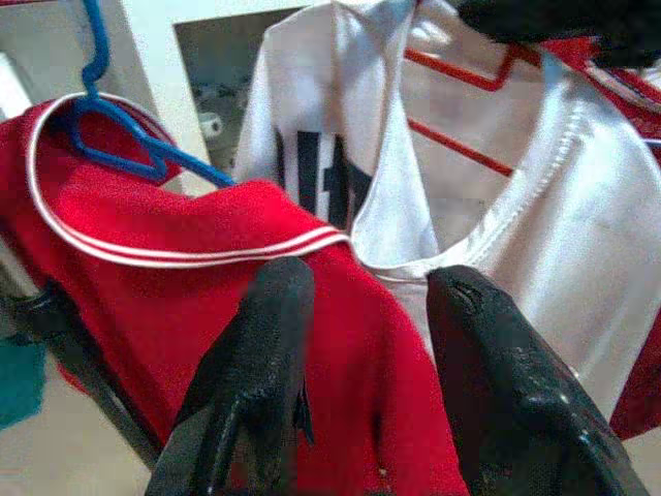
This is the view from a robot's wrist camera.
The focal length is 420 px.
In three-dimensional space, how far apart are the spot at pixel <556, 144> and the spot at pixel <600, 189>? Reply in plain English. Straight-line distance, the spot at pixel <556, 144> to the spot at pixel <600, 189>: 4.0 centimeters.
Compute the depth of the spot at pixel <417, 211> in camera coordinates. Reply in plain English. The depth at the spot at pixel <417, 211> is 35.5 centimeters.
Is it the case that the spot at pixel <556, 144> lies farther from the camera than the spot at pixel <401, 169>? no
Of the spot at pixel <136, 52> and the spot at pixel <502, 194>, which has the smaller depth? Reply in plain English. Between the spot at pixel <136, 52> and the spot at pixel <502, 194>, the one more in the foreground is the spot at pixel <502, 194>.
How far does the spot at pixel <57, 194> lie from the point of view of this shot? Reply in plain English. From where the picture was taken, the spot at pixel <57, 194> is about 21.2 centimeters away.
